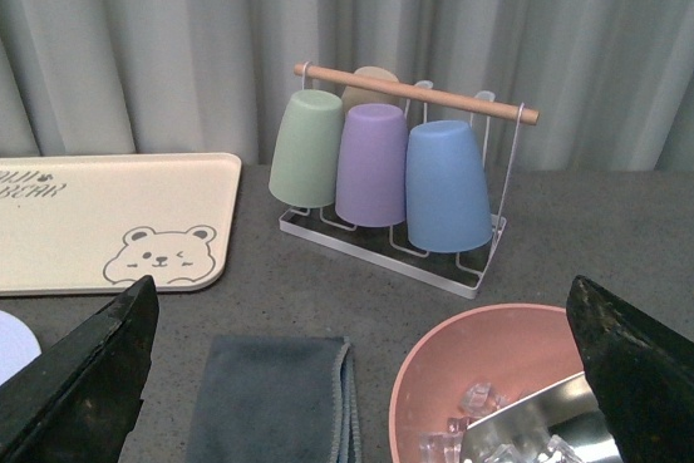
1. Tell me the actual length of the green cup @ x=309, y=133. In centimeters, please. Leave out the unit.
12.0
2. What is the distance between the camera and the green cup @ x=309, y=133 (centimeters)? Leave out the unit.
48.8
